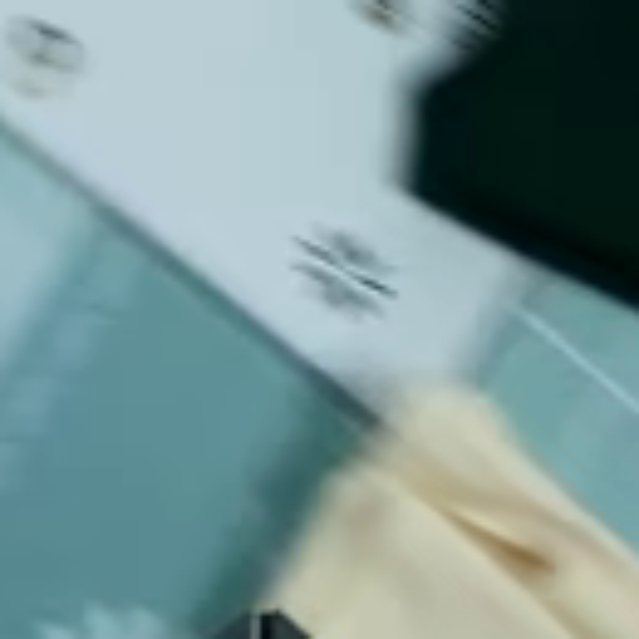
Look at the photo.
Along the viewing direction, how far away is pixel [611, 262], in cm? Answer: roughly 51.1 cm
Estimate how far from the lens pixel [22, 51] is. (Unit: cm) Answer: roughly 51.2 cm
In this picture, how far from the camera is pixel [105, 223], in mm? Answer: roughly 509 mm
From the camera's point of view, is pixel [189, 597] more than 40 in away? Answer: nope
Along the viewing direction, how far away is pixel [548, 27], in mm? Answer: roughly 527 mm
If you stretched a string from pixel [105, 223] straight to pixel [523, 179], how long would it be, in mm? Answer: roughly 188 mm
